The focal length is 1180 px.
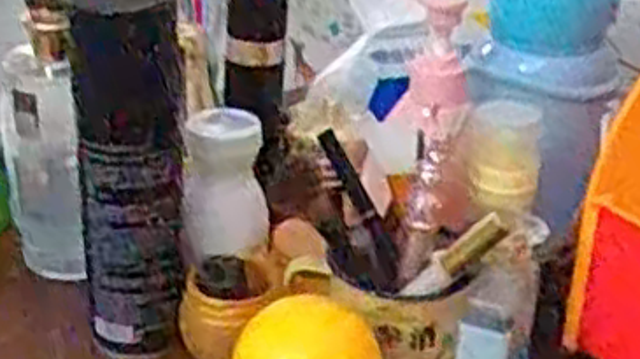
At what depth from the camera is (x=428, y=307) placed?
0.559m

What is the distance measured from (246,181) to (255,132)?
4.3cm

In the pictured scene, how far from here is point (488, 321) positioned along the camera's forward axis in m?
0.570

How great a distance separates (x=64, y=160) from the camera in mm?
643

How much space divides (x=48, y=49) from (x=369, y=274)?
210 mm

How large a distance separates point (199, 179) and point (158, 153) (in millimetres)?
28

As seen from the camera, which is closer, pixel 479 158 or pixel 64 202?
pixel 479 158

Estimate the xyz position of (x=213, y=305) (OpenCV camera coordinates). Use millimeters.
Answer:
(-52, 62, 574)

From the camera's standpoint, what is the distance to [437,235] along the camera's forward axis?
0.589m

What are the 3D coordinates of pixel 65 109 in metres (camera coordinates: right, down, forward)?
(-0.134, -0.037, 0.619)

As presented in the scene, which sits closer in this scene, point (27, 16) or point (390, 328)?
point (390, 328)

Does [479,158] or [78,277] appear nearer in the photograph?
[479,158]

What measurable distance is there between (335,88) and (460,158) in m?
0.239

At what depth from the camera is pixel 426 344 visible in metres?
0.573

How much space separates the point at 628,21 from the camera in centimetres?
76.7

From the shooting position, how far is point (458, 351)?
57.7cm

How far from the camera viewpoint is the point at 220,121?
59.3 centimetres

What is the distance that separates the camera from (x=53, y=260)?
2.202 ft

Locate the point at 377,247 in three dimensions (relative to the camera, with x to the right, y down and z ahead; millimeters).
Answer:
(29, 34, 589)

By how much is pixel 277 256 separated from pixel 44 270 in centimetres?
15.2

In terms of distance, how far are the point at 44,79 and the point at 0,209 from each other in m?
0.099
